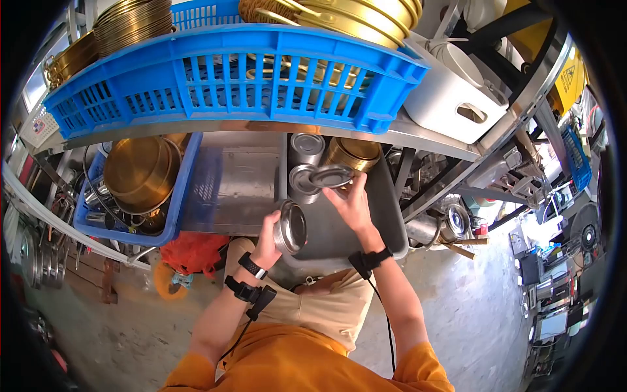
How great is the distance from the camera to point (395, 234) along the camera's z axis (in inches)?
21.70

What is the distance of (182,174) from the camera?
1.514ft

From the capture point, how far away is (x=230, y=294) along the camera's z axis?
1.176ft

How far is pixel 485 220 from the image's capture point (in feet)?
3.532

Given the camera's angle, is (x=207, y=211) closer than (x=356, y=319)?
No

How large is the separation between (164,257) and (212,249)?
10.60 inches

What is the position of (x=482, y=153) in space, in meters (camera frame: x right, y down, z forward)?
(0.377, -0.091, 0.302)

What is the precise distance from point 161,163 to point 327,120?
455 millimetres

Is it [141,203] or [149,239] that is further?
[141,203]

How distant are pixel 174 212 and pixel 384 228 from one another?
627 millimetres

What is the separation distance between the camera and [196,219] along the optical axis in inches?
24.75

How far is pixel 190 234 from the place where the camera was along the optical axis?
717 millimetres

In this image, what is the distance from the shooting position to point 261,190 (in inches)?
27.12

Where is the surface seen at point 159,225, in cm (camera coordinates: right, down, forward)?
(-43.2, 8.6, 45.9)

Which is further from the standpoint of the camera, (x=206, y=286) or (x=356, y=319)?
(x=206, y=286)

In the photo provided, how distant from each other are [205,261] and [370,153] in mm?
788

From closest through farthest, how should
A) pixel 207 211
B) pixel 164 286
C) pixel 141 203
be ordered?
pixel 141 203 → pixel 207 211 → pixel 164 286

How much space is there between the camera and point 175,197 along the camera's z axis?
42.7cm

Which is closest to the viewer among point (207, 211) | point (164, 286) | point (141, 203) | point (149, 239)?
point (149, 239)

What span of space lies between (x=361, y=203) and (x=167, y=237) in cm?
46.2

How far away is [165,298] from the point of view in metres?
0.837

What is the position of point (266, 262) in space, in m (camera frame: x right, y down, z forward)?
(-0.083, 0.130, 0.375)

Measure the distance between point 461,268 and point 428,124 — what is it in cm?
167.0
